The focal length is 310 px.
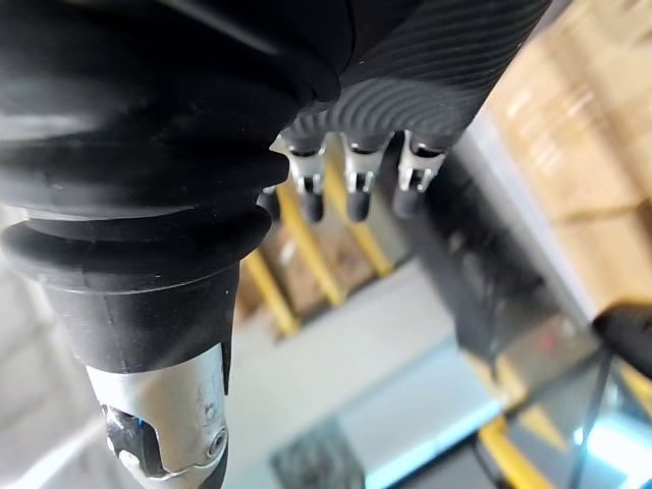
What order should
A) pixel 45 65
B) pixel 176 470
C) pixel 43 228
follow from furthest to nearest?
pixel 176 470
pixel 43 228
pixel 45 65

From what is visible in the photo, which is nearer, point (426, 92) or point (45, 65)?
point (45, 65)

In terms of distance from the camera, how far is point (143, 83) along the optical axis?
1.60 inches

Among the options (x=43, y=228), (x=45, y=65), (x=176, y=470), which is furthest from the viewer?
(x=176, y=470)

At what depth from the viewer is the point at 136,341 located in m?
0.072

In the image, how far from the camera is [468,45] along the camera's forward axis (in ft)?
0.221

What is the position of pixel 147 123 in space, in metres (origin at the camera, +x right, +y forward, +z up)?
(-0.025, 0.044, 0.019)

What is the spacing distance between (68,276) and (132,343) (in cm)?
2.2

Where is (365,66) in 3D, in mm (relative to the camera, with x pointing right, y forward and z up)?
(11, 69, 43)

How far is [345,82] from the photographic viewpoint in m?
0.074

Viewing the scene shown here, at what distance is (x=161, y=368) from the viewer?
0.079 m

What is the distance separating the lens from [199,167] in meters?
0.053

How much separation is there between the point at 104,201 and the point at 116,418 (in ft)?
0.218

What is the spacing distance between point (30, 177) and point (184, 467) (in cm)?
9.4

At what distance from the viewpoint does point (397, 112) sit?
91 mm

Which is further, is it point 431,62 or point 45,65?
point 431,62

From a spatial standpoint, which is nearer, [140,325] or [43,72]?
[43,72]

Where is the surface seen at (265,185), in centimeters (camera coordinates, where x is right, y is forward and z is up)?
(-1.2, 6.7, 1.5)

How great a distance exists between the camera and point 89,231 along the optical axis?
5.8 cm

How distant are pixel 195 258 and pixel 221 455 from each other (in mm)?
82

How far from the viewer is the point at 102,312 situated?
0.067m

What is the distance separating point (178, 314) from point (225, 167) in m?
0.038
